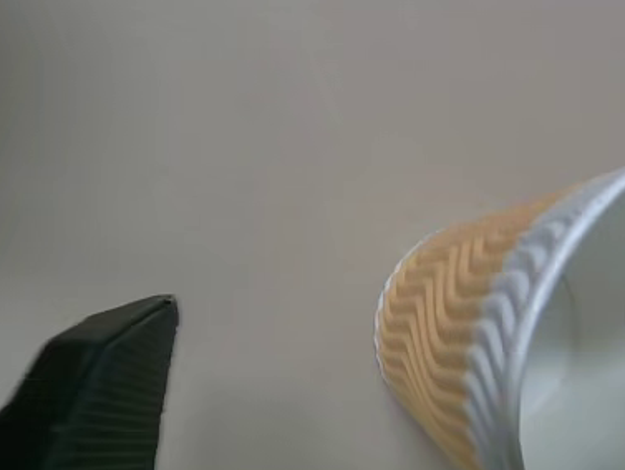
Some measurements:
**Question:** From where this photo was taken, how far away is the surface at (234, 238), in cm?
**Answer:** 15.8 cm

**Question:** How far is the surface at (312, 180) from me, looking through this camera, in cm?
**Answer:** 16.3 cm

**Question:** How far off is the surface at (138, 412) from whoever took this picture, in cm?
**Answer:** 8.3 cm

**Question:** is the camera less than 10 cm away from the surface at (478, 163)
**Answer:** No

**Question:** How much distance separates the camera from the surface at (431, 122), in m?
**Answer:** 0.171 m

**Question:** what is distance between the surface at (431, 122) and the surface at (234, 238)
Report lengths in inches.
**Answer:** 2.3 in

